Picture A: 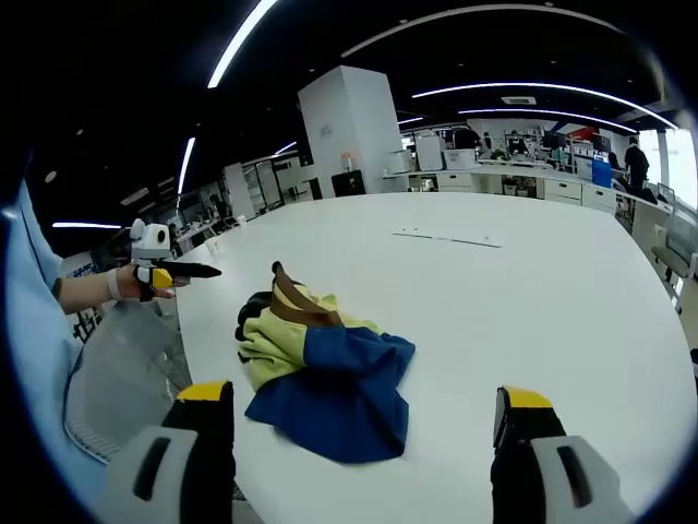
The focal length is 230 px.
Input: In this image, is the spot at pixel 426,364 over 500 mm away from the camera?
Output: no
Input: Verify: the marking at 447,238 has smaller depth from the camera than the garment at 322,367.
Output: no
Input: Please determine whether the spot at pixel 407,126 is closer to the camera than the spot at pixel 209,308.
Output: no
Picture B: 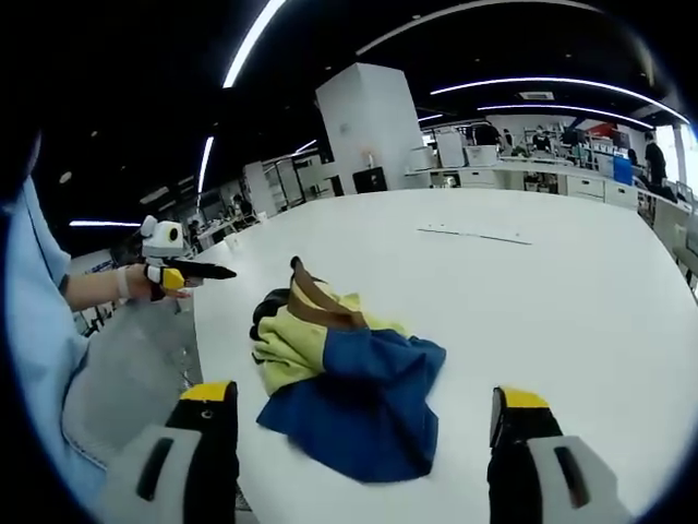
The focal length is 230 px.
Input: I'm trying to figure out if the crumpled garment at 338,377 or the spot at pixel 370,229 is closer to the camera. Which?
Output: the crumpled garment at 338,377
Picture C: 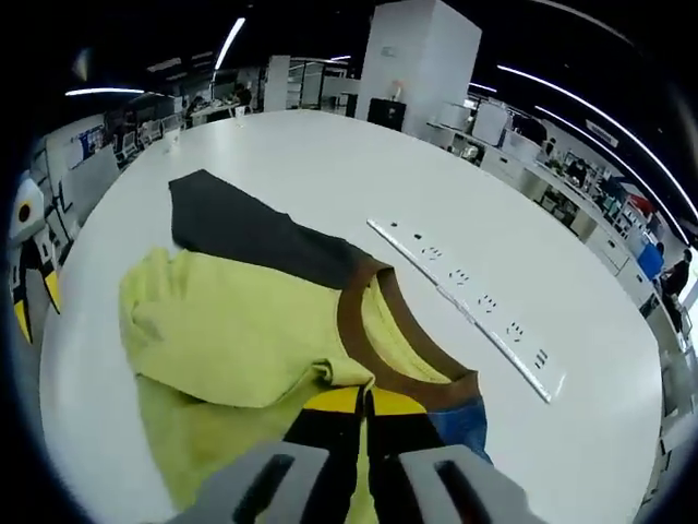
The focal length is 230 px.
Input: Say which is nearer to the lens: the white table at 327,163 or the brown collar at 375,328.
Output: the brown collar
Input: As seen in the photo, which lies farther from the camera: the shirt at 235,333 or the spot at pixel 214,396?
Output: the shirt at 235,333
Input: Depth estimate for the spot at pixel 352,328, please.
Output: 171 mm
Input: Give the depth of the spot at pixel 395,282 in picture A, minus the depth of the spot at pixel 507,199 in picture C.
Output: -79 mm
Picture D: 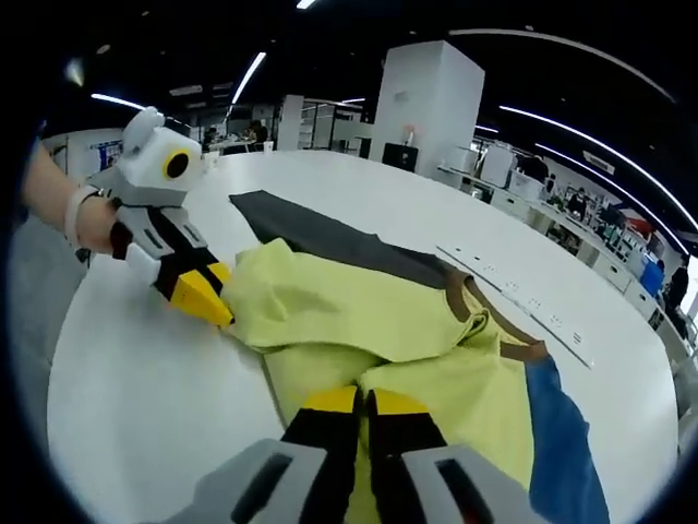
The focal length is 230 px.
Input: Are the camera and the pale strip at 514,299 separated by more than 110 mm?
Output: yes
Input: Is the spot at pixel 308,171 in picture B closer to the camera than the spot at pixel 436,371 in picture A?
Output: no
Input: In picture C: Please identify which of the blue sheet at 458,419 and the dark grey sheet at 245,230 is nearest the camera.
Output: the blue sheet
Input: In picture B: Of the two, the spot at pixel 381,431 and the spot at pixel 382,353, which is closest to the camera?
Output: the spot at pixel 381,431
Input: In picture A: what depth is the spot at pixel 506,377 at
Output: 186 mm
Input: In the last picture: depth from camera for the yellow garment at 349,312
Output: 143 mm
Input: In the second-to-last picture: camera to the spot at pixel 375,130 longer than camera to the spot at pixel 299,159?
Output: yes
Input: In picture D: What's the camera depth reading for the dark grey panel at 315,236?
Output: 305 mm
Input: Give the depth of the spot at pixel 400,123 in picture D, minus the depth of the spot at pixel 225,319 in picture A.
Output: 1967 mm
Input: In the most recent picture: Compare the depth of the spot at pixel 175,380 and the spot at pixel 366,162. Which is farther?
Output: the spot at pixel 366,162
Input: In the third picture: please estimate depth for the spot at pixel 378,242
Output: 259 mm
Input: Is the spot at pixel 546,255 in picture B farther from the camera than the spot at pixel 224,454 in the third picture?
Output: yes
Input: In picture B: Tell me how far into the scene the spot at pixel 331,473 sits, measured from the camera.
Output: 137 mm
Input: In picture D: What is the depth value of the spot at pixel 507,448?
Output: 102 mm
